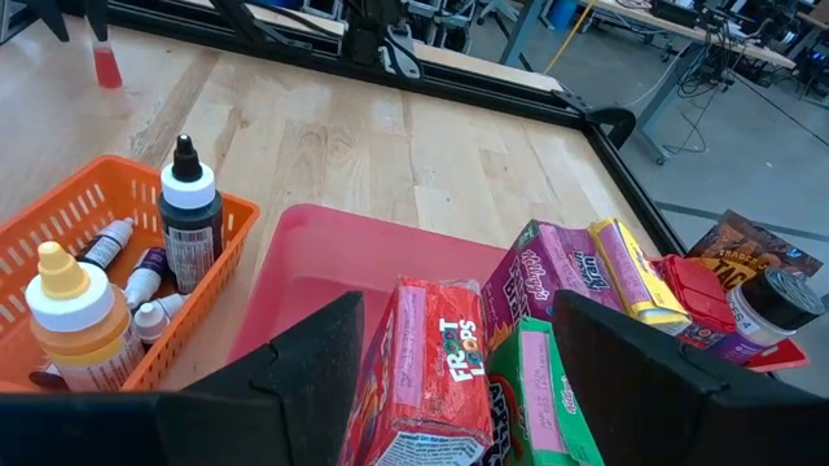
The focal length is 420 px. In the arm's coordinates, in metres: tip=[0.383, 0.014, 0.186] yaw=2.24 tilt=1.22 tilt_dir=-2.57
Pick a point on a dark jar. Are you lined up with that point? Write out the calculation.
Dark jar: pixel (777, 304)
Spot straight below the gripper: (399, 420)
Error right in the image ≈ 0.279 m
Error up in the image ≈ 0.120 m
Image right, in the arm's axes = (cos(yaw), sin(yaw)) = (cos(2.24), sin(2.24)) = (-0.620, 0.784)
Image up, in the arm's axes = (-sin(yaw), cos(yaw)) = (-0.784, -0.620)
Move = error right · image right + error up · image up = 0.279 · (-0.620, 0.784) + 0.120 · (-0.784, -0.620) = (-0.267, 0.144) m
New position = tip + move = (0.383, 0.014) + (-0.267, 0.144) = (0.116, 0.158) m
Length of the move = √((-0.267)² + 0.144²) = 0.303 m
Lined up (within 0.02 m)? 0.303 ≥ 0.02, so no
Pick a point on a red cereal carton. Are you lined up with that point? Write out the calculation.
Red cereal carton: pixel (434, 369)
Spot straight below the gripper: (399, 420)
Error right in the image ≈ 0.013 m
Error up in the image ≈ 0.020 m
Image right, in the arm's axes = (cos(yaw), sin(yaw)) = (cos(2.24), sin(2.24)) = (-0.620, 0.784)
Image up, in the arm's axes = (-sin(yaw), cos(yaw)) = (-0.784, -0.620)
Move = error right · image right + error up · image up = 0.013 · (-0.620, 0.784) + 0.020 · (-0.784, -0.620) = (-0.024, -0.002) m
New position = tip + move = (0.383, 0.014) + (-0.024, -0.002) = (0.359, 0.012) m
Length of the move = √((-0.024)² + (-0.002)²) = 0.024 m
Lined up (within 0.02 m)? 0.024 ≥ 0.02, so no
